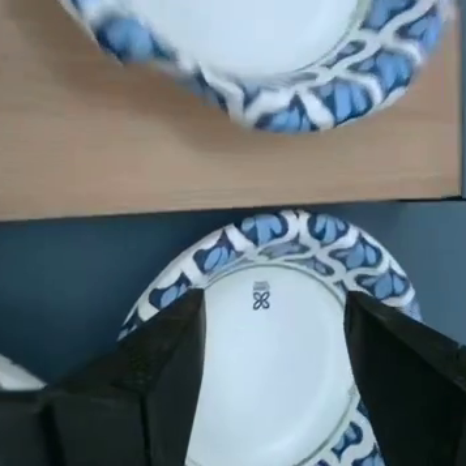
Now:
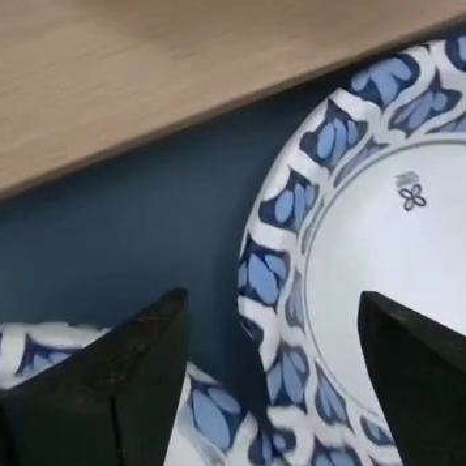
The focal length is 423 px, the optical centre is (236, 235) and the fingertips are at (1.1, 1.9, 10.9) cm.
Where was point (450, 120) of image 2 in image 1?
[301, 258]
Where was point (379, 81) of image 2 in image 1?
[260, 228]
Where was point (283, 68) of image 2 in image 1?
[196, 201]
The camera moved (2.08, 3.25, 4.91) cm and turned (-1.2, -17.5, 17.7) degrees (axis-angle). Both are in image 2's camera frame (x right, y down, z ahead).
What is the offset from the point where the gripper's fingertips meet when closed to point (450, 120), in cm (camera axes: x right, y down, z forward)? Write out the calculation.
Match in image 1: (301, 258)
Lens distortion: small
Corrected for the turn = (301, 258) rotated by (1.2, 17.5, -17.7) degrees = (445, 207)
Disparity in y = 207 - 120 = 87 px
Pixels from centre = 207 - 235 = -28 px
Depth = (focal length * move down - pixels from centre * move ahead) / disparity = (423 * 3.25 - (-28) * 4.91) / 87 = (1374.75 - (-137.48)) / 87 = 1512.23 / 87 = 17.4 cm
Right of the camera = (x - centre x) * depth / focal length = (450 - 236) * 17.4 / 423 = 8.8 cm
Down from the camera = (y - centre y) * depth / focal length = (120 - 235) * 17.4 / 423 = -4.7 cm
From the fingertips = (right, down, depth) - fingertips = (8.8, -4.7, 17.4) - (1.1, 1.9, 10.9) = (7.7, -6.6, 6.5) cm
Between the fingers? no
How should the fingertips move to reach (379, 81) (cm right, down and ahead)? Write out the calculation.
Match in image 1: (260, 228)
Lens distortion: small
Corrected for the turn = (260, 228) rotated by (1.2, 17.5, -17.7) degrees = (389, 190)
Disparity in y = 190 - 81 = 109 px
Pixels from centre = 190 - 235 = -45 px
Depth = (focal length * move down - pixels from centre * move ahead) / disparity = (423 * 3.25 - (-45) * 4.91) / 109 = (1374.75 - (-220.95)) / 109 = 1595.7 / 109 = 14.6 cm
Right of the camera = (x - centre x) * depth / focal length = (379 - 236) * 14.6 / 423 = 4.9 cm
Down from the camera = (y - centre y) * depth / focal length = (81 - 235) * 14.6 / 423 = -5.3 cm
From the fingertips = (right, down, depth) - fingertips = (4.9, -5.3, 14.6) - (1.1, 1.9, 10.9) = (3.8, -7.2, 3.7) cm
Between the fingers? no
